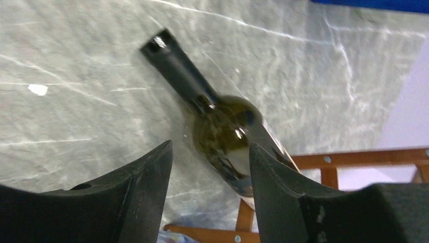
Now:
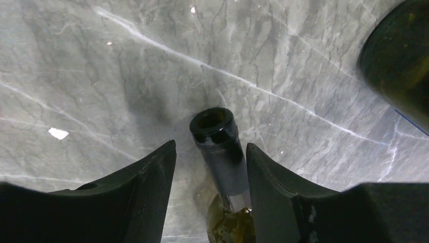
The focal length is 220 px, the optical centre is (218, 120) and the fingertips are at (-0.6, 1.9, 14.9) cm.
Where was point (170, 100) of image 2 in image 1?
[116, 36]
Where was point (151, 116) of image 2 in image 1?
[107, 54]
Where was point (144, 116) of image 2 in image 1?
[101, 56]
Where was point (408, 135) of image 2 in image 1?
[344, 29]
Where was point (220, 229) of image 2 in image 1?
[206, 142]
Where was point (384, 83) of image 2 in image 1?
out of view
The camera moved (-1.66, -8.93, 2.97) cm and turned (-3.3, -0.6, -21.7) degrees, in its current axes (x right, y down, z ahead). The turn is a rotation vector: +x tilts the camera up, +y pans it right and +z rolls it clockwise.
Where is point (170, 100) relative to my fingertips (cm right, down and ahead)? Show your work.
Same point in image 1: (116, 36)
Lens distortion: small
With the camera's turn undone = (116, 36) rotated by (3.3, 0.6, 21.7) degrees = (157, -11)
Disparity in y = -11 - 100 = -111 px
Pixels from centre = -11 - 120 = -131 px
Depth = (focal length * move down - pixels from centre * move ahead) / disparity = (220 * (-8.93) - (-131) * 2.97) / (-111) = (-1964.6 - (-389.07)) / (-111) = -1575.53 / (-111) = 14.2 cm
Right of the camera = (x - centre x) * depth / focal length = (170 - 218) * 14.2 / 220 = -3.1 cm
Down from the camera = (y - centre y) * depth / focal length = (100 - 120) * 14.2 / 220 = -1.3 cm
From the fingertips = (right, down, depth) - fingertips = (-3.1, -1.3, 14.2) - (-0.6, 1.9, 14.9) = (-2.5, -3.2, -0.7) cm
Between the fingers? no
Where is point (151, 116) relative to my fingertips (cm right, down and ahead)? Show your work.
Same point in image 1: (107, 54)
Lens distortion: small
With the camera's turn undone = (107, 54) rotated by (3.3, 0.6, 21.7) degrees = (142, 4)
Disparity in y = 4 - 116 = -112 px
Pixels from centre = 4 - 120 = -116 px
Depth = (focal length * move down - pixels from centre * move ahead) / disparity = (220 * (-8.93) - (-116) * 2.97) / (-112) = (-1964.6 - (-344.52)) / (-112) = -1620.08 / (-112) = 14.5 cm
Right of the camera = (x - centre x) * depth / focal length = (151 - 218) * 14.5 / 220 = -4.4 cm
Down from the camera = (y - centre y) * depth / focal length = (116 - 120) * 14.5 / 220 = -0.3 cm
From the fingertips = (right, down, depth) - fingertips = (-4.4, -0.3, 14.5) - (-0.6, 1.9, 14.9) = (-3.8, -2.2, -0.4) cm
Between the fingers? maybe
